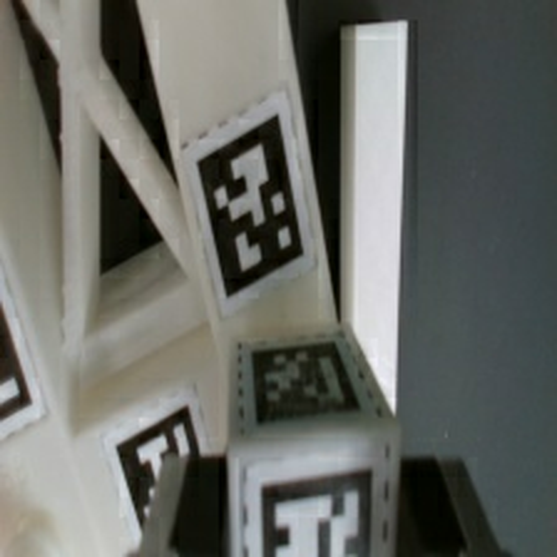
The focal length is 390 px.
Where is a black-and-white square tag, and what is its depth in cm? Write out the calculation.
Pixel: (244, 175)
Opposite edges: (200, 216), (302, 193)
Apparent span = √((302 − 200)² + (216 − 193)²) = 105 px
Real span ≈ 2.5 cm
Depth = focal length × real span / apparent span = 390 × 2.5 / 105 = 9.3 cm
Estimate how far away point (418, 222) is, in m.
0.203
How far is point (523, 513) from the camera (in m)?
0.241
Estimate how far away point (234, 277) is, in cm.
9.7
